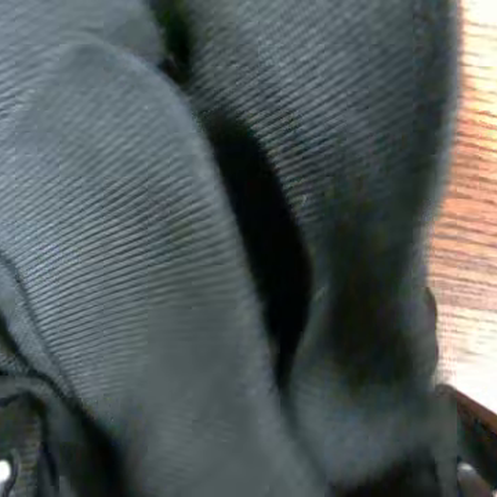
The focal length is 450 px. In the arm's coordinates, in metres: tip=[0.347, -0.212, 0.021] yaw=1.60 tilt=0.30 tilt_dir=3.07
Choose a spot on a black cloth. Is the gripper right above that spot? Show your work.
Black cloth: pixel (158, 163)
Spot straight below the gripper: (231, 379)
Error right in the image ≈ -0.018 m
Error up in the image ≈ 0.051 m
Image right, in the arm's axes = (cos(yaw), sin(yaw)) = (cos(1.60), sin(1.60)) = (-0.029, 1.000)
Image up, in the arm's axes = (-sin(yaw), cos(yaw)) = (-1.000, -0.029)
Move = error right × image right + error up × image up = -0.018 × (-0.029, 1.000) + 0.051 × (-1.000, -0.029) = (-0.050, -0.019) m
Goal = tip + move = (0.347, -0.212) + (-0.050, -0.019) = (0.297, -0.231) m
Length of the move = √((-0.050)² + (-0.019)²) = 0.053 m
Lined up (within 0.02 m)? 0.053 ≥ 0.02, so no
